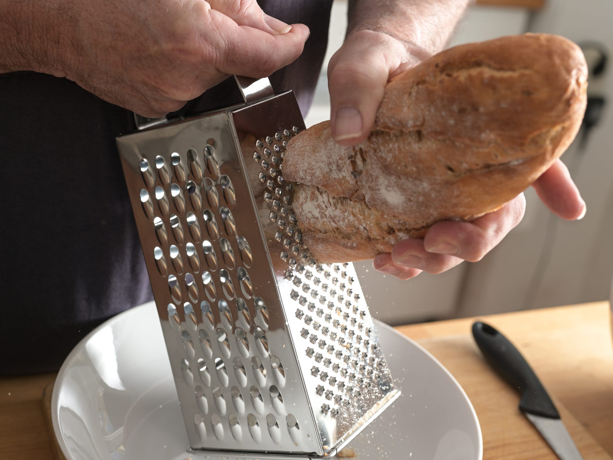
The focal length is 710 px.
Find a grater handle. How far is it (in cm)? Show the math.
Position in the image: (246, 92)
Endpoints: (136, 124), (270, 83)
Span in the image = sqrt((270 - 136)^2 + (124 - 83)^2) = 140 px
True span ≈ 7.6 cm
Depth = focal length * true span / span in the image = 710 * 7.6 / 140 = 38.5 cm
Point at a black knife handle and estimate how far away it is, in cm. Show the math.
Position in the image: (514, 370)
Endpoints: (475, 323), (552, 417)
Span in the image = sqrt((552 - 475)^2 + (417 - 323)^2) = 122 px
True span ≈ 9.2 cm
Depth = focal length * true span / span in the image = 710 * 9.2 / 122 = 53.5 cm
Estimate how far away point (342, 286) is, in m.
0.439
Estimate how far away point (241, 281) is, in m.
0.394
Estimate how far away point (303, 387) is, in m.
0.398
